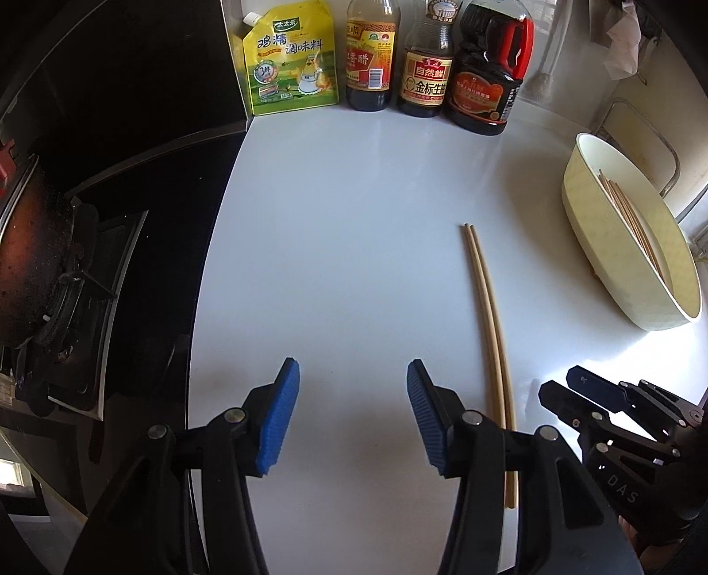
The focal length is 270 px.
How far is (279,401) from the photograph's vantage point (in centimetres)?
8.8

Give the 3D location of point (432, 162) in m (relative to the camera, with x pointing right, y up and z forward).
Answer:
(0.088, 0.149, 0.267)

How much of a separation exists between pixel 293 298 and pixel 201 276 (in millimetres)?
87

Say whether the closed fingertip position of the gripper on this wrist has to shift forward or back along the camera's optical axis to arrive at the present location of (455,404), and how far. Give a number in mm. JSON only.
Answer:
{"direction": "back", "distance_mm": 46}

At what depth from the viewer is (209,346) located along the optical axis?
18.0 cm

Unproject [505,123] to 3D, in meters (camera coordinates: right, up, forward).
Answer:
(0.222, 0.253, 0.291)

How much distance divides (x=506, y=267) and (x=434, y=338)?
10.0cm

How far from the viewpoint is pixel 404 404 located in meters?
0.166

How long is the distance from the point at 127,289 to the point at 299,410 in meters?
0.207

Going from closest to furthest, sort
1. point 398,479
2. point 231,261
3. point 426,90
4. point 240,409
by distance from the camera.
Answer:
1. point 240,409
2. point 398,479
3. point 231,261
4. point 426,90

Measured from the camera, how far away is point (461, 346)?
18.3cm

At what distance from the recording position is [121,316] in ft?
0.614

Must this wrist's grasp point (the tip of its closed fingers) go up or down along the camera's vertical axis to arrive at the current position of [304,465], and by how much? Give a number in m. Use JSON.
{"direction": "down", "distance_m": 0.074}

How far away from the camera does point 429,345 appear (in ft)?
0.601

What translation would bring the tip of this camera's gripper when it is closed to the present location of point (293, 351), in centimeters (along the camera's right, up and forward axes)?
(-4.1, -0.3, 5.0)

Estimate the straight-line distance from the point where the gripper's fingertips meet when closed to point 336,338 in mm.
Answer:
56

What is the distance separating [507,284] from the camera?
0.672 ft

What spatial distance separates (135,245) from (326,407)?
0.260m

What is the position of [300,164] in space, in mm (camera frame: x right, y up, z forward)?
(-56, 140, 261)

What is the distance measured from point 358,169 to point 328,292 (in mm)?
141

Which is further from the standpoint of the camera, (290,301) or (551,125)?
(551,125)

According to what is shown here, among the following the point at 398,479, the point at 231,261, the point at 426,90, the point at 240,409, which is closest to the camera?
the point at 240,409

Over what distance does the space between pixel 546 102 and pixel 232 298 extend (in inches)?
23.21

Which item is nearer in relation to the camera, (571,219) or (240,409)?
(240,409)

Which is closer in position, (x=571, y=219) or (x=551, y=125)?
(x=571, y=219)

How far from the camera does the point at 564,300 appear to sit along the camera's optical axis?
199 mm

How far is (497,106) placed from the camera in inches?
10.12
